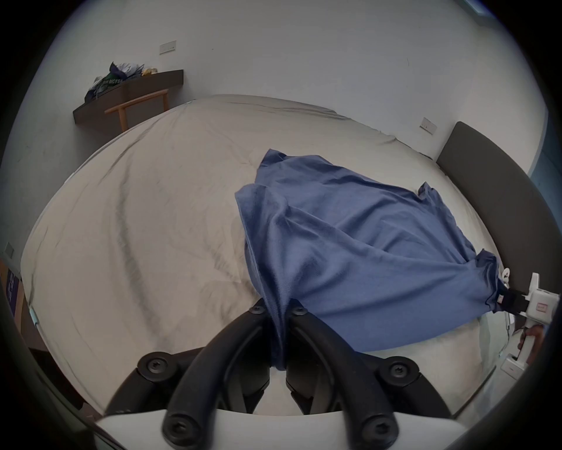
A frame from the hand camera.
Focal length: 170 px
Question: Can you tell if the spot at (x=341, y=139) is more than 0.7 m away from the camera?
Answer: No.

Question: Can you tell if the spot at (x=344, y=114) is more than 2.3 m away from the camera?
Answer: No.

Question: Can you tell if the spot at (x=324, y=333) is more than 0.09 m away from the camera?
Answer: No.

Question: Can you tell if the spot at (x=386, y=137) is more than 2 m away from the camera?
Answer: No.

